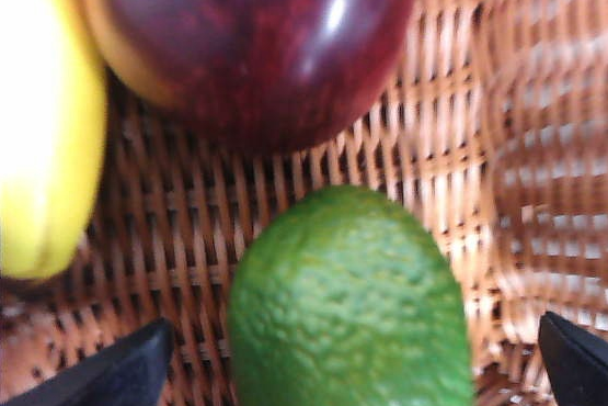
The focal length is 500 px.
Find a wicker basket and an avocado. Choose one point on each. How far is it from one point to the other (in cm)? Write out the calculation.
Wicker basket: pixel (569, 143), depth ≈ 12.7 cm
Avocado: pixel (350, 352), depth ≈ 9.7 cm
Offset across the image ≈ 7.1 cm
Depth offset = 12.7 - 9.7 = 3.0 cm
Distance = √(offset across the image² + depth offset²) = √(7.1² + 3.0²) = 7.7 cm
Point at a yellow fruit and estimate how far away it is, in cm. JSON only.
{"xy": [37, 110], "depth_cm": 10.1}
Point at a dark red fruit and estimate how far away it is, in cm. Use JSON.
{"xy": [252, 34], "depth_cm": 8.6}
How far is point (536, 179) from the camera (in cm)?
13.7
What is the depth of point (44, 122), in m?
0.102
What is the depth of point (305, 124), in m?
0.103
